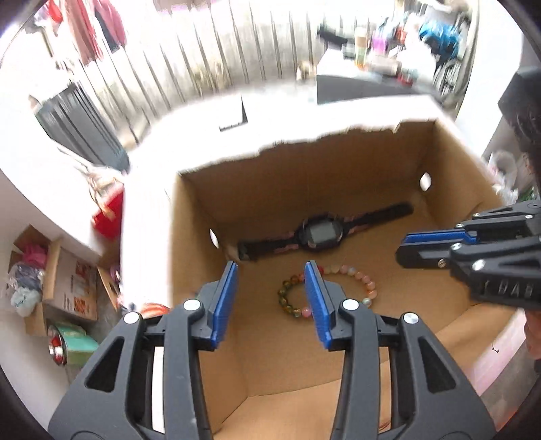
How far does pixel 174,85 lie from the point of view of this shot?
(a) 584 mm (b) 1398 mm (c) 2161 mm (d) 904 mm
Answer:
(b) 1398 mm
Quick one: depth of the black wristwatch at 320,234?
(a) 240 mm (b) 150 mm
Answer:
(a) 240 mm
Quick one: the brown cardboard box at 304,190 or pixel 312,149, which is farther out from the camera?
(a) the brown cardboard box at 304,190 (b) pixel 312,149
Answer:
(a) the brown cardboard box at 304,190
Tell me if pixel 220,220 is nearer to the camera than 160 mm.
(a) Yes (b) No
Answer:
(b) No
